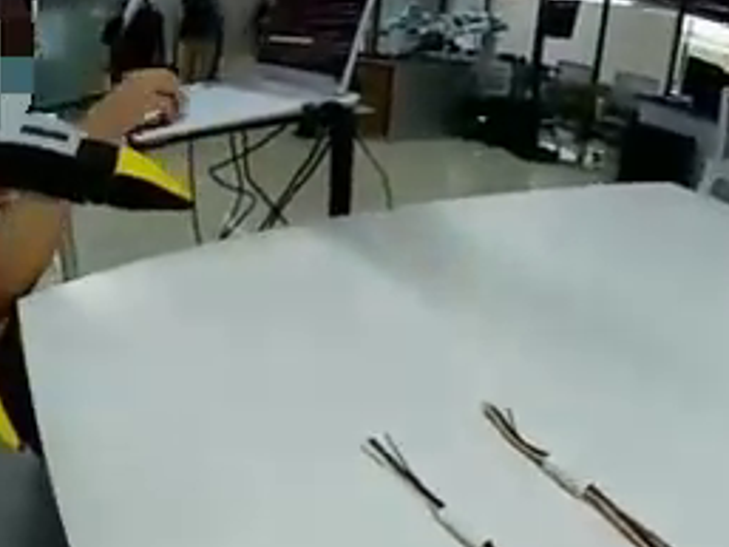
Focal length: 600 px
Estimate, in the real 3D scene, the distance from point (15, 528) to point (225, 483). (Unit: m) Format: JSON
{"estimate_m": 0.130}
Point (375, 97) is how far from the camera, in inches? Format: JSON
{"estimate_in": 173.8}
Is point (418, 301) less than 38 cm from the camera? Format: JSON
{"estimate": false}
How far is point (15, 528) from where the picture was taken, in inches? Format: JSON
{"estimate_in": 10.9}
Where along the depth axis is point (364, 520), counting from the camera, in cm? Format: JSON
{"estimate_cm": 29.6}
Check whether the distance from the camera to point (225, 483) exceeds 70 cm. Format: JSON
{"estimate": false}
